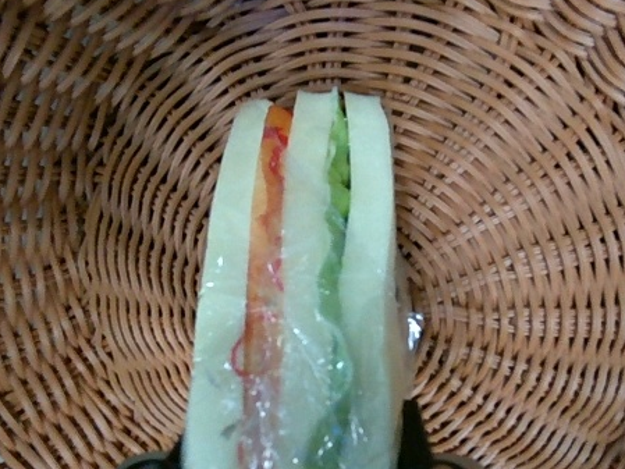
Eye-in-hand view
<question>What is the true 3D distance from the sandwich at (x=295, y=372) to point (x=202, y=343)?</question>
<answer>2.6 centimetres</answer>
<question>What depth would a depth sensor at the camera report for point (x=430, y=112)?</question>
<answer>17.5 centimetres</answer>
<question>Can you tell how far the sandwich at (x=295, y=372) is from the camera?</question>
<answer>13.1 centimetres</answer>
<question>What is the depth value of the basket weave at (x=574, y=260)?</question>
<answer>17.3 centimetres</answer>
